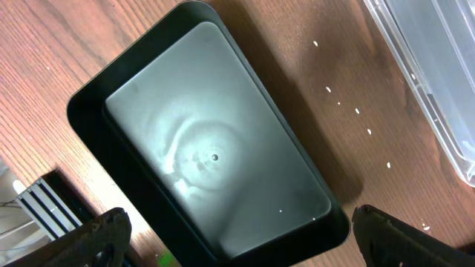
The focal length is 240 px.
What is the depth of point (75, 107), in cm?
24.6
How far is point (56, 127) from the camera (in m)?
0.297
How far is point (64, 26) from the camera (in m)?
0.263
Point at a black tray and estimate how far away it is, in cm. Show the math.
Position in the image: (177, 121)
Opposite edges: (134, 204), (278, 112)
Size in the image = sqrt((278 - 134)^2 + (204 - 112)^2) = 171 px
True size ≈ 18.6 cm
Distance = focal length * true size / size in the image = 240 * 18.6 / 171 = 26.1 cm
